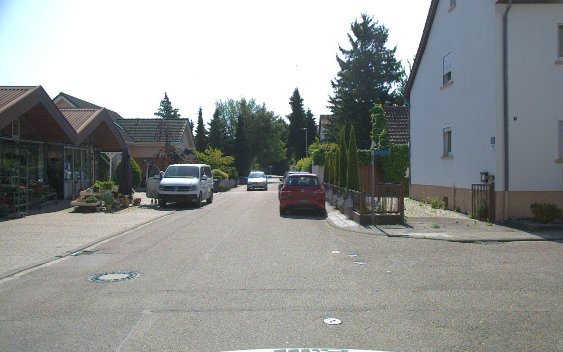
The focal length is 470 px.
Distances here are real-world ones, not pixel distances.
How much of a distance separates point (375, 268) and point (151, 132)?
40.9 m

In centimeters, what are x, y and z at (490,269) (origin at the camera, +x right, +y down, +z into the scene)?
(331, 149, 769)

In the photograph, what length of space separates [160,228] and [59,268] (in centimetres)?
575

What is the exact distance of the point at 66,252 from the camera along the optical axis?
33.1ft

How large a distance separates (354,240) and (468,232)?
3.34 m

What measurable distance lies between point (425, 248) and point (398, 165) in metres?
19.1

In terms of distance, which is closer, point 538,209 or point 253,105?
point 538,209

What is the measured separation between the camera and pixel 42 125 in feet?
67.2

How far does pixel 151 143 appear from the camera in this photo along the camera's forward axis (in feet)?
143

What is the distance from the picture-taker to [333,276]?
703cm

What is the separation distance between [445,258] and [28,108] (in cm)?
1578

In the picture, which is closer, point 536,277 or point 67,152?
point 536,277

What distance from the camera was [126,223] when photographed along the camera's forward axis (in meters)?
15.6

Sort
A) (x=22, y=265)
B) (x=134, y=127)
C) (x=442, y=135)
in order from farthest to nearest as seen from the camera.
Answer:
1. (x=134, y=127)
2. (x=442, y=135)
3. (x=22, y=265)

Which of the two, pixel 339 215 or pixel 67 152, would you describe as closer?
pixel 339 215

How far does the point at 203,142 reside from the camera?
59.7 m

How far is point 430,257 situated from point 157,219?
423 inches

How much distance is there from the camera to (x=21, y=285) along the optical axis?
23.0ft

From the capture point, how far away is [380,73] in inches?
2142

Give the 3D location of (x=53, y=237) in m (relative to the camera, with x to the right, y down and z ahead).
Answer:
(-5.94, 1.58, 12.11)

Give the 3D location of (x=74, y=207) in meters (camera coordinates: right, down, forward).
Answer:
(-9.25, 1.44, 20.69)

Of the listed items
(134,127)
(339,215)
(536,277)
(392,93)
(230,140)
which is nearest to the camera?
(536,277)

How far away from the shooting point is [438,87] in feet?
64.3
